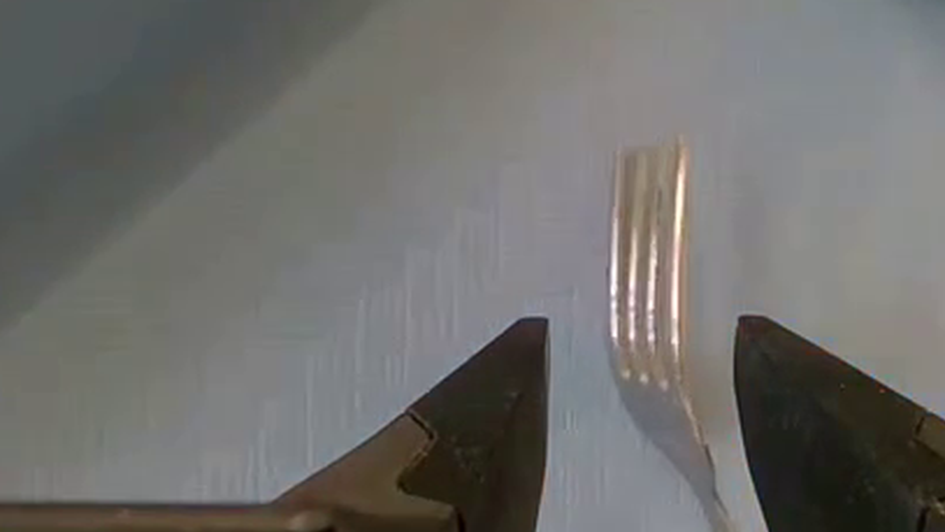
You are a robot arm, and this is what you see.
measured depth of the fork: 15.7 cm
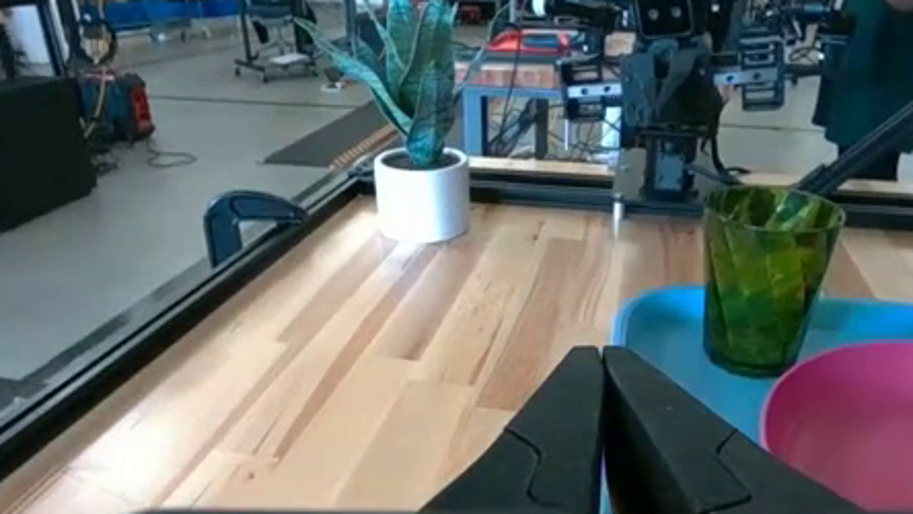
measured depth of the dark green cup: 44.0 cm
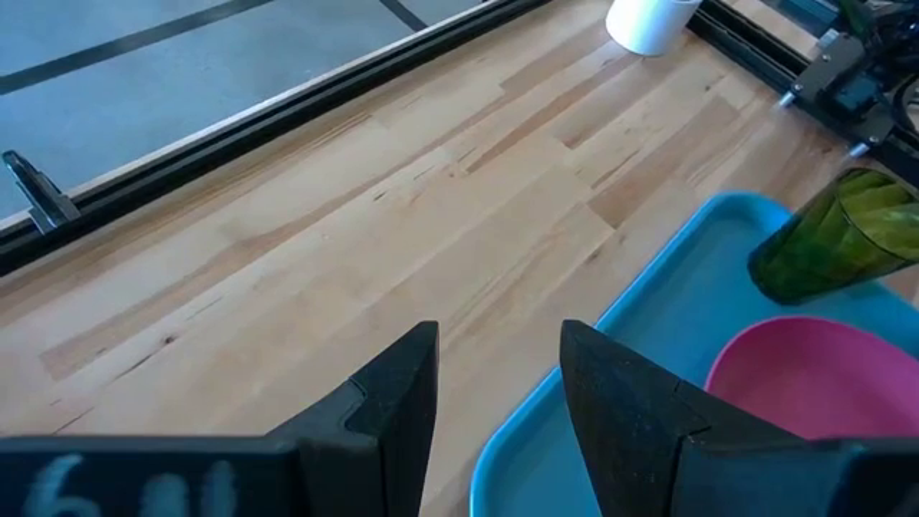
measured depth of the dark green cup: 36.3 cm
